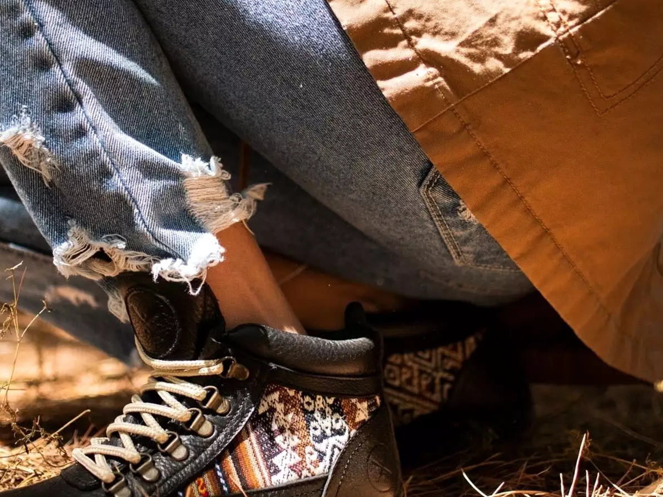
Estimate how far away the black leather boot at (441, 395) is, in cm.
147.6
